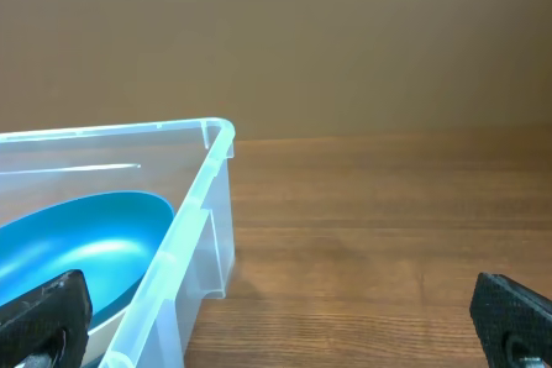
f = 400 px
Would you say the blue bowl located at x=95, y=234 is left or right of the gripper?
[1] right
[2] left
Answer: 2
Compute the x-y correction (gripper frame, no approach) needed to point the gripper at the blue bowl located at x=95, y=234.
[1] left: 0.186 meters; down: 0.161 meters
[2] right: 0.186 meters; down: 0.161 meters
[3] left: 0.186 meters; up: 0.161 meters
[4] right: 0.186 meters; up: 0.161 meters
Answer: 1
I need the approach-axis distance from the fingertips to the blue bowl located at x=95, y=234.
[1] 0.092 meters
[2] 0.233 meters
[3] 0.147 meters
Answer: 2
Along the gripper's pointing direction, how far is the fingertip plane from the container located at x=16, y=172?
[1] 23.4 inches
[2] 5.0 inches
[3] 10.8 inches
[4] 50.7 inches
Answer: 3
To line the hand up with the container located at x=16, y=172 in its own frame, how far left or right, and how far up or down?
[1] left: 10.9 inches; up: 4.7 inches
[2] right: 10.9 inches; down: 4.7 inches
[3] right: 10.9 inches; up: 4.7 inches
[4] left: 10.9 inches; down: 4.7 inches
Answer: 4
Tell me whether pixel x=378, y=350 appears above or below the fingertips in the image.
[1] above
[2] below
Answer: 2
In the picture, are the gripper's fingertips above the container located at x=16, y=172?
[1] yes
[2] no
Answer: 2
